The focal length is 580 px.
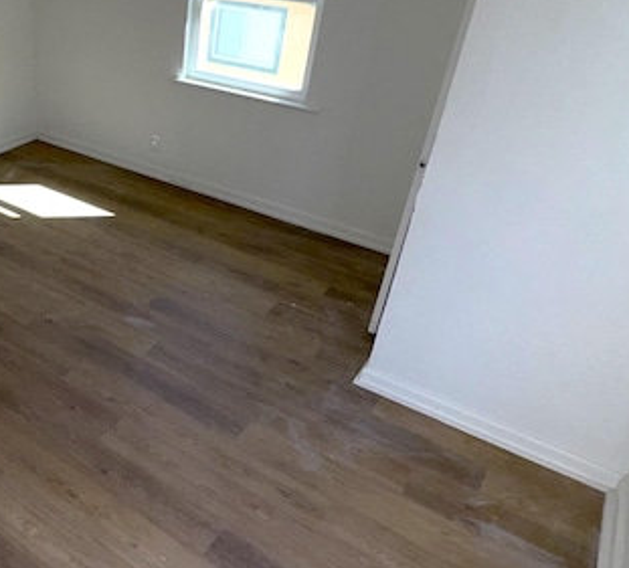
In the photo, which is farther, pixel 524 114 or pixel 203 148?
pixel 203 148

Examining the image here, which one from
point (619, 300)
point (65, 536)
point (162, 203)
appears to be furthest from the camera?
point (162, 203)

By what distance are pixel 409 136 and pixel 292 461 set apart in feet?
6.17

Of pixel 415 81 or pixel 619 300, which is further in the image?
pixel 415 81

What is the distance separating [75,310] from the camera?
2.63m

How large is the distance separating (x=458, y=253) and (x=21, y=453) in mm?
1710

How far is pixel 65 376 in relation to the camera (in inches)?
89.4

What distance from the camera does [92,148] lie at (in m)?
4.09

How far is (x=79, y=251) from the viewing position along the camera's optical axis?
3.04m

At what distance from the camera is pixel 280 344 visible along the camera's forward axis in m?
2.70

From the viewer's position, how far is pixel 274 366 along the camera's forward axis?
8.42ft

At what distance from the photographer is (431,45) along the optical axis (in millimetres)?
2957

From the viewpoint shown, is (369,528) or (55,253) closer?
(369,528)

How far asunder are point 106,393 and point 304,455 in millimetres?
810

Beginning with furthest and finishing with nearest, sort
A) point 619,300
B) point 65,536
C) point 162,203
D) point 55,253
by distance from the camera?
point 162,203 > point 55,253 > point 619,300 > point 65,536

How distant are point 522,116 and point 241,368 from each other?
4.76ft

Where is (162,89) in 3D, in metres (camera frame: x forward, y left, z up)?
(3.67, 1.02, 1.29)

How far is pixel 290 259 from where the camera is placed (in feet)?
11.0

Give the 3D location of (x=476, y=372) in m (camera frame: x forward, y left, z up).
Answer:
(2.37, -0.59, -0.33)

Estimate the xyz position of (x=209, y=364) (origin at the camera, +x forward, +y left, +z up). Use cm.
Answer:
(250, 47, -34)

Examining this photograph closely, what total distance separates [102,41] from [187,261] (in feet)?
5.85

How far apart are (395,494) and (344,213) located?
1845 millimetres

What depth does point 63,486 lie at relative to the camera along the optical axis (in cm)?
187
